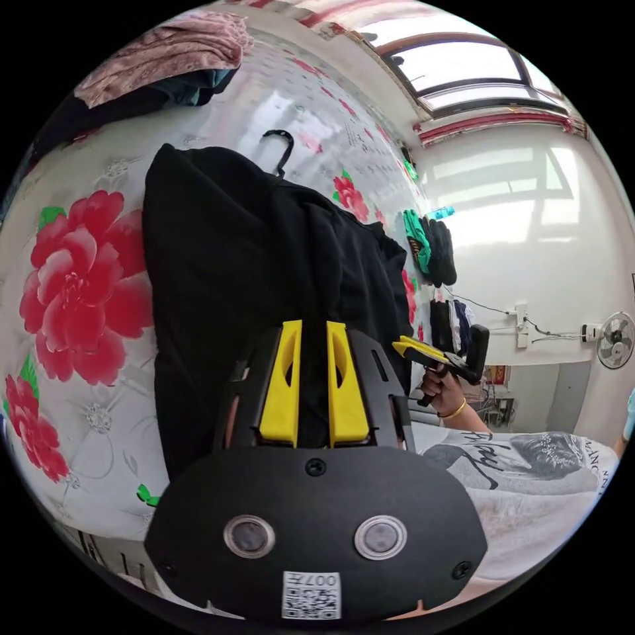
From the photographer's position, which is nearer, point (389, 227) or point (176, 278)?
point (176, 278)

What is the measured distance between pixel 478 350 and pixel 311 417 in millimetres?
324

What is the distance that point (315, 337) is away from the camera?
0.700ft

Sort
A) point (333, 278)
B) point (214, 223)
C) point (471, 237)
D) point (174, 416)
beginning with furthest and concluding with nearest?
point (471, 237) > point (333, 278) > point (214, 223) > point (174, 416)

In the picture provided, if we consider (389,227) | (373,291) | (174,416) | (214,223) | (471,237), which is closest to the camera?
(174,416)

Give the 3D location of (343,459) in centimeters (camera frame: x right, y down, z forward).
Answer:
(0.7, 4.2, 4.8)

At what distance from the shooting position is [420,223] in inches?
26.28

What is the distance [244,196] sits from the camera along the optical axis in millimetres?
168

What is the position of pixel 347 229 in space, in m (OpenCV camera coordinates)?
(0.045, -0.156, 0.286)

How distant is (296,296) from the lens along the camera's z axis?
21.0 centimetres

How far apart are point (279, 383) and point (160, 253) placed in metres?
0.15

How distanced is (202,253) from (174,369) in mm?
103

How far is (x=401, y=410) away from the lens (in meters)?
0.07

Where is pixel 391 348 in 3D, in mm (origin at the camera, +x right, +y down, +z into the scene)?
(139, 47, 347)

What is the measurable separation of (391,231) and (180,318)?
628mm

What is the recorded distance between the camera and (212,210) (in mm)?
144

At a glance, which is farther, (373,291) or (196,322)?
(373,291)

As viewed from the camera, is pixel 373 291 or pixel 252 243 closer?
pixel 252 243

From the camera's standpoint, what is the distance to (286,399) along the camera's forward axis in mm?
73

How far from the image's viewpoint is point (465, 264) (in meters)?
1.10

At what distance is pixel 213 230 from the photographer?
149 mm

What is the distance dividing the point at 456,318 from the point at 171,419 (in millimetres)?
941

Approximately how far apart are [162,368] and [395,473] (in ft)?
0.55
